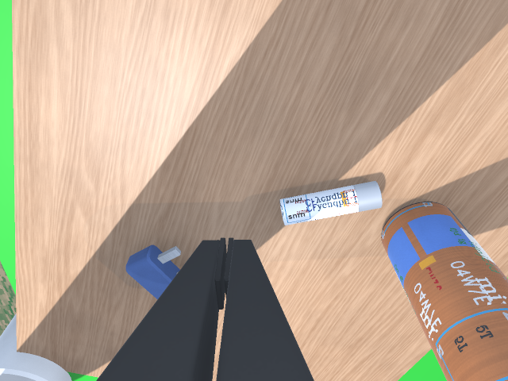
Counting only the direction the gripper points, the charger is ahead of the jaw tips by 11 cm.
In the gripper's forward direction, the gap from the tips to the battery measures 11 cm.
Relative to my fingers, the can is on my right.
